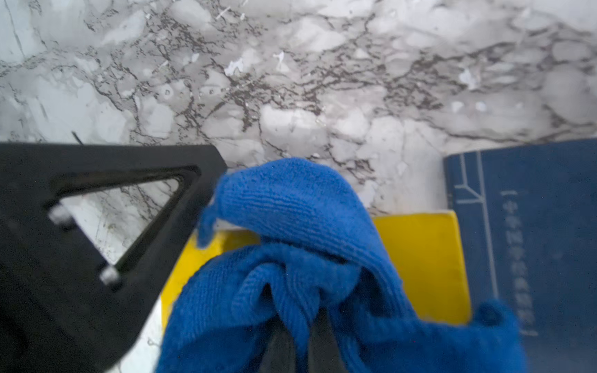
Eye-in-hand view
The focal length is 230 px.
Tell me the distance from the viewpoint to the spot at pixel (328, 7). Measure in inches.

4.4 inches.

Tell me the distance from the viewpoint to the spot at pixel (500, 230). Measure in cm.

9.0 centimetres.

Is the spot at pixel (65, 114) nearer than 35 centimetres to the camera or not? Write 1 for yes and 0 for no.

1

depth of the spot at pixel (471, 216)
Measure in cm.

9.3 centimetres.

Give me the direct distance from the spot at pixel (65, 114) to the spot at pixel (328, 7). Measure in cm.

18.8 centimetres.

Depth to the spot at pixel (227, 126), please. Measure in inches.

4.9 inches.

